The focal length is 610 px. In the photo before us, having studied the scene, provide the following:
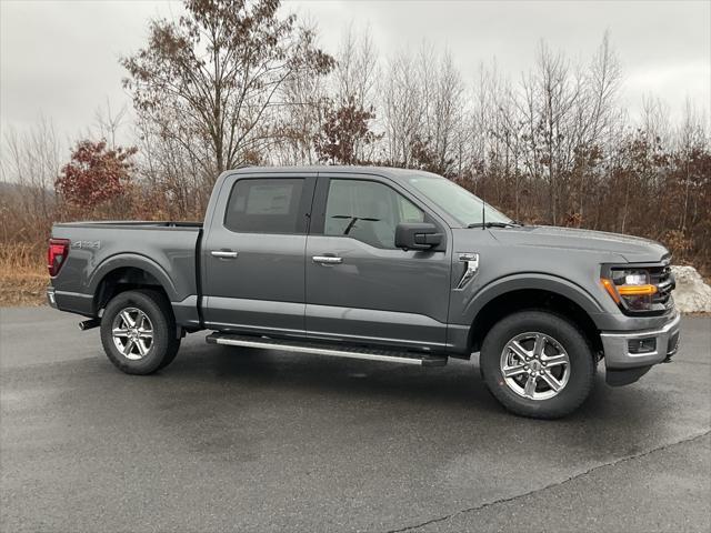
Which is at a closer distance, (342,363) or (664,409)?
(664,409)

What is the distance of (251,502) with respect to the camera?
3.33m

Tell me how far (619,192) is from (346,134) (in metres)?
6.86

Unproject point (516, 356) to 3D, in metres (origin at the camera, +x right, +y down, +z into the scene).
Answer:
(1.26, 0.71, 4.79)

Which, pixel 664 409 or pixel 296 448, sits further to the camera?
pixel 664 409

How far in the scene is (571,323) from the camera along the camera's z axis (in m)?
4.66

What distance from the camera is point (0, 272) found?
12797mm

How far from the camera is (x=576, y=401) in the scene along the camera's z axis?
4551 mm

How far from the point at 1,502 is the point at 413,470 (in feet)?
7.74

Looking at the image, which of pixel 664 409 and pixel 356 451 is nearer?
pixel 356 451

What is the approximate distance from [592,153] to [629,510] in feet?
43.7

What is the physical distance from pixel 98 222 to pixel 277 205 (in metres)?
2.19

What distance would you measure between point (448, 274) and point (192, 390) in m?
2.57

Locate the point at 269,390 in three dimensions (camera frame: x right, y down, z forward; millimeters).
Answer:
(-783, 1127, 5551)

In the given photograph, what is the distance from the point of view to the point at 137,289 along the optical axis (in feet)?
20.5

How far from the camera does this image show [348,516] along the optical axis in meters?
3.17

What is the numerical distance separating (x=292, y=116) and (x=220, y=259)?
10.8 meters

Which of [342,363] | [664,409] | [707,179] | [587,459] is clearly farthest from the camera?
[707,179]

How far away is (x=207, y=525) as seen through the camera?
10.1ft

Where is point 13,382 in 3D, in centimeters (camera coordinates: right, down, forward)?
(-329, 112, 588)

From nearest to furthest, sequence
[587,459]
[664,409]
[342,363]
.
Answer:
[587,459], [664,409], [342,363]

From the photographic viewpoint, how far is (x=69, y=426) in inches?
181

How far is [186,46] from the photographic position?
520 inches
